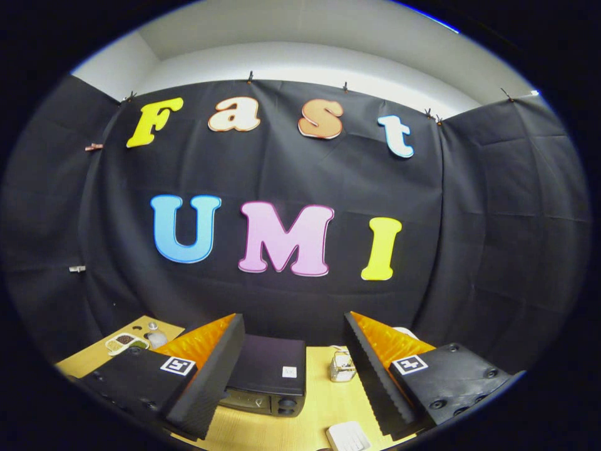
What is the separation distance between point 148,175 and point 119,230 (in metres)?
0.350

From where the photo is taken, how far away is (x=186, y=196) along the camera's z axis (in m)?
0.744

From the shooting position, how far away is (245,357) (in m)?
0.350

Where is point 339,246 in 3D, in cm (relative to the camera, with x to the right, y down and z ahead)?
(15.2, 9.2, 78.2)

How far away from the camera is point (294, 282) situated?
2.517 feet

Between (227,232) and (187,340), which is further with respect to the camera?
(227,232)

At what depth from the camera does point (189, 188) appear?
0.745 m

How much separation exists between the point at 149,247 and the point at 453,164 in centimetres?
152.1

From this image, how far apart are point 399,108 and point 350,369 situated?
1299 millimetres

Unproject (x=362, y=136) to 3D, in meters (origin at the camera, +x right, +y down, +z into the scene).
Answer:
(0.275, -0.448, 0.797)

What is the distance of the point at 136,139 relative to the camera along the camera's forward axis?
0.715 metres

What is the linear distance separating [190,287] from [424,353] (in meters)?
0.887

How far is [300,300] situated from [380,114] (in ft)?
3.433

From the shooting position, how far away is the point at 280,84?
2.513 ft

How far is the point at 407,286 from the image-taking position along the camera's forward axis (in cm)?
80.0

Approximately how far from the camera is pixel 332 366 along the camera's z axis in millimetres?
487

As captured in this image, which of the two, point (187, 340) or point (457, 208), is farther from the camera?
point (457, 208)

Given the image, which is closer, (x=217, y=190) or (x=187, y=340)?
(x=187, y=340)

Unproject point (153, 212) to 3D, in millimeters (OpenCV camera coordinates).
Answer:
(-644, -76, 731)

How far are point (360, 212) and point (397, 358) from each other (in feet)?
2.479

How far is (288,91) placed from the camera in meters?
0.769
